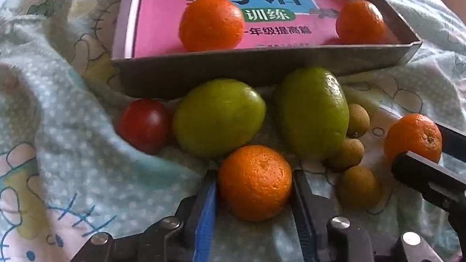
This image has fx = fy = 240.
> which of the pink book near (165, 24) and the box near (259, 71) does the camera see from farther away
The pink book
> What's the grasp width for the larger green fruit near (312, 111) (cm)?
About 4.3 cm
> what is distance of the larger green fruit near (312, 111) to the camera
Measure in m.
About 0.126 m
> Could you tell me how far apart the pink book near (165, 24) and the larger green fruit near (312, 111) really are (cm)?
About 12.8 cm
